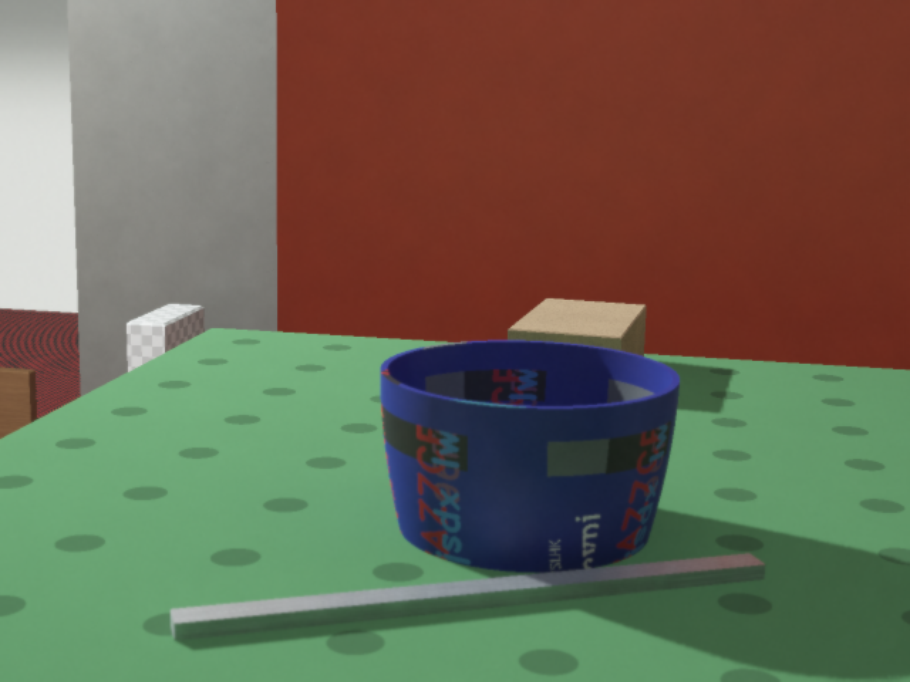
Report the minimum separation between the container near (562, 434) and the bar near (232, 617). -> Approx. 0.011 meters.
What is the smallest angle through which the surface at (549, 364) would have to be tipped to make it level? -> Approx. 87°.
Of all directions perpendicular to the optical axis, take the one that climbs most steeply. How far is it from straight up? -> Approx. 12°.
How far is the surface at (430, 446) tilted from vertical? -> Approx. 5°.
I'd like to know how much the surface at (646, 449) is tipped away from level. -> Approx. 85°.
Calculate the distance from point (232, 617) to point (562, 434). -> Approx. 0.124 meters.
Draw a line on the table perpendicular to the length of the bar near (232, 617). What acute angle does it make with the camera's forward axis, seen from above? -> Approx. 17°.
